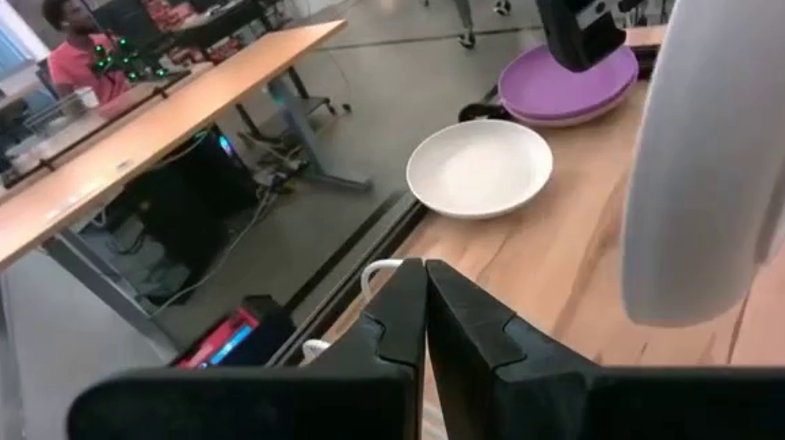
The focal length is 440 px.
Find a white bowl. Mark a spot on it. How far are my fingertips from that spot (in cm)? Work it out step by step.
Where the fingertips would meet: pixel (425, 277), depth ~ 11.0 cm
White bowl: pixel (480, 168), depth ~ 63.2 cm
Forward = object depth - fingertip depth = 63.2 - 11.0 = 52.2 cm
Right of the fingertips ~ 12.7 cm
Down from the fingertips ~ -6.5 cm
Total distance = sqrt(forward**2 + right**2 + down**2) = sqrt(52.2**2 + 12.7**2 + (-6.5)**2) = 54.1 cm
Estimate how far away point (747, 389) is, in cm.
3.5
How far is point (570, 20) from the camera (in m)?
0.236
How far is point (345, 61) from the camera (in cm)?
409.4
